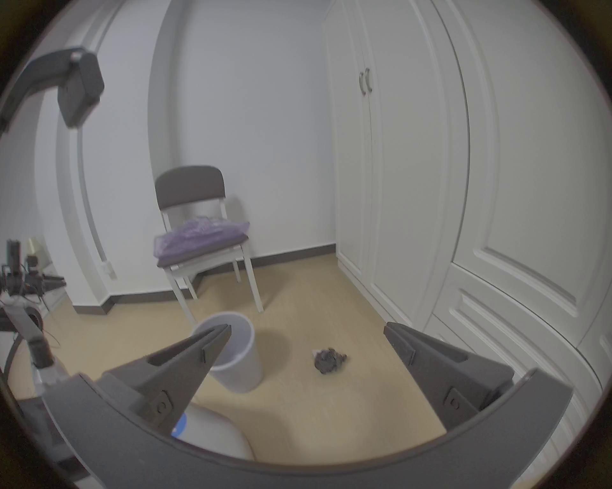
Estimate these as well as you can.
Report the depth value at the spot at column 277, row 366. Somewhere near 560 mm.
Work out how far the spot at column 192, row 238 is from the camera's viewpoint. I'd say 604 mm.
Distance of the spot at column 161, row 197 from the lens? 680 mm or so.
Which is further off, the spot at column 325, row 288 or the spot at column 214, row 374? The more distant is the spot at column 325, row 288.
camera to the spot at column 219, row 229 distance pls 650 mm, roughly.
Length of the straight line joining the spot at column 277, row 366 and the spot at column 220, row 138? That's roughly 1311 mm.
